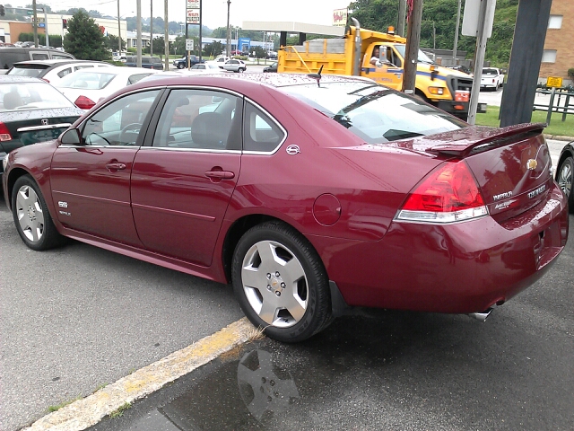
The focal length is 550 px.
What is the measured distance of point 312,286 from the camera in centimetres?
310

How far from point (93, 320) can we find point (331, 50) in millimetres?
13511

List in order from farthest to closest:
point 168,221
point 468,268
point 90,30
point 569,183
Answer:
point 90,30
point 569,183
point 168,221
point 468,268

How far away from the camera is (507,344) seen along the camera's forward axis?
133 inches

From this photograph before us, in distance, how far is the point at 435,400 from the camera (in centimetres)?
279

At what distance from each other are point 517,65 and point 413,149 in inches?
281

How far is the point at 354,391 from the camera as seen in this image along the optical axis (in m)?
2.87

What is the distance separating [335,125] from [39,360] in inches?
84.8

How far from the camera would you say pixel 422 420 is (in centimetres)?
263

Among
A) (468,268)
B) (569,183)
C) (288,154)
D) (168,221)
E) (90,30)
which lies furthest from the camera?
(90,30)

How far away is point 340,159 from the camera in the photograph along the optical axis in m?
2.98

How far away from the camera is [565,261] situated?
4840mm

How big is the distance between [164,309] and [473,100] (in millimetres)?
5751

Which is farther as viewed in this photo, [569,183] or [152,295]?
[569,183]

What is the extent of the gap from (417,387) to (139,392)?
144 centimetres

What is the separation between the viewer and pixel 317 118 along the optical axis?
10.6 ft

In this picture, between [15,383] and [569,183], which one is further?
[569,183]

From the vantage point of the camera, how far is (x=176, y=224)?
12.2 feet

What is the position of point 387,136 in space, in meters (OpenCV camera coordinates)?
(0.60, -0.48, 3.32)

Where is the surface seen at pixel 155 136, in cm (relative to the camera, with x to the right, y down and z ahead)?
(-93, -56, 391)

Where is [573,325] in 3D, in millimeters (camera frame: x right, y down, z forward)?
(1874, 718, 3627)

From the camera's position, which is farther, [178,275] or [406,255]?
[178,275]

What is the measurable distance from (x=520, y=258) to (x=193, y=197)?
1.97 m
